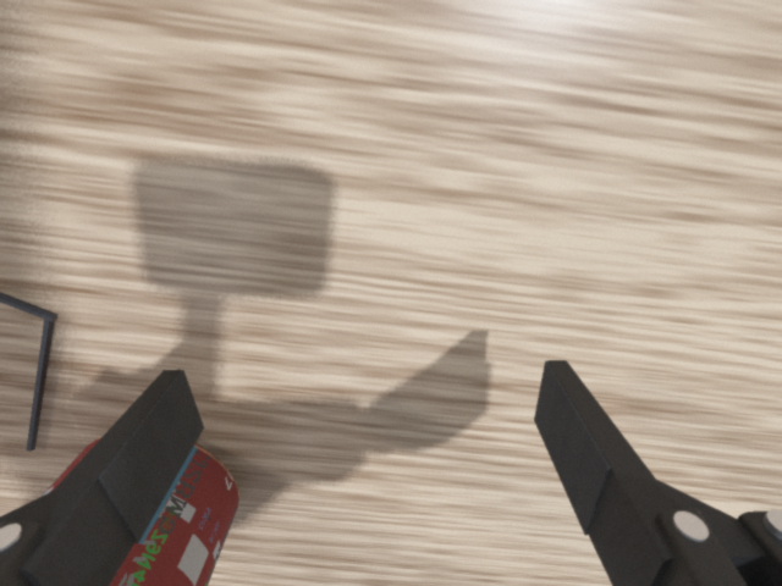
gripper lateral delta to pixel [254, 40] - Left 3 cm.
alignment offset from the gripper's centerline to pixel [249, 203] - Left 4 cm, up 5 cm.
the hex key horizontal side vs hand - Left.
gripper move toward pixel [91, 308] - Left 10 cm, up 1 cm, forward 4 cm.
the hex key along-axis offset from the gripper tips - 3 cm.
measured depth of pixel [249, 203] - 12 cm.
